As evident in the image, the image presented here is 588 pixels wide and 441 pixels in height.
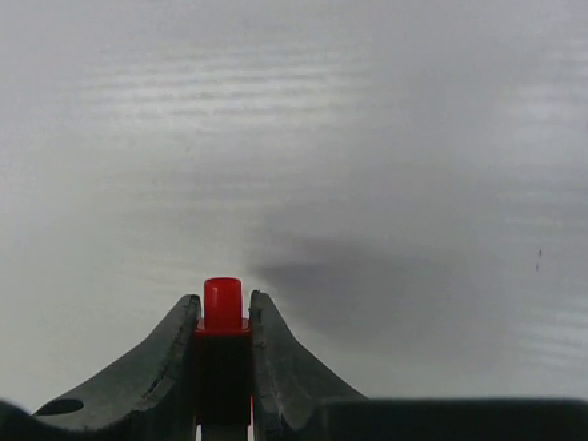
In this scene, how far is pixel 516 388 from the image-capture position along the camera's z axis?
15.6 centimetres

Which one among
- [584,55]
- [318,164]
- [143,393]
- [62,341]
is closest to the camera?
[143,393]

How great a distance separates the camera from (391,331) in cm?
16.1

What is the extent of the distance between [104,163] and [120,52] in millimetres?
37

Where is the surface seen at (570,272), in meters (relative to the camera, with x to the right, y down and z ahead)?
(0.072, 0.014, 0.145)

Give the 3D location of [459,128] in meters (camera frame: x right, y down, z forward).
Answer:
(0.043, -0.024, 0.144)

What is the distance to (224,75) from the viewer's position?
0.156 m

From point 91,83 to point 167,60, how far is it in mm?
29

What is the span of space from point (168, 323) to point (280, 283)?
0.189 ft

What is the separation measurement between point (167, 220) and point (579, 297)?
0.122 m

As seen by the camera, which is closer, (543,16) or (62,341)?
(543,16)

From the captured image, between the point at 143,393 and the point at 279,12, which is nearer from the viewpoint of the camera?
the point at 143,393

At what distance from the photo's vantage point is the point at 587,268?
0.144m

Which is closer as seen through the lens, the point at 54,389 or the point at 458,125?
the point at 458,125

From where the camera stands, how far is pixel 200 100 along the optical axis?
0.160 metres

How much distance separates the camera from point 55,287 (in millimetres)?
192

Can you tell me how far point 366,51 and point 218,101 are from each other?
4.5 centimetres

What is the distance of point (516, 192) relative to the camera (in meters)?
0.144

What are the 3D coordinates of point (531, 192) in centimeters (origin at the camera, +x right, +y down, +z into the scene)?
(6.1, -0.7, 14.3)

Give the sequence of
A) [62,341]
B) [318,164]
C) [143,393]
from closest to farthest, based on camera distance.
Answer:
1. [143,393]
2. [318,164]
3. [62,341]

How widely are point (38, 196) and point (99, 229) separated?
28mm

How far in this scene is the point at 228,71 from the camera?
15.6 centimetres

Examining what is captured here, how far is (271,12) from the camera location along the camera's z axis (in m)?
0.149
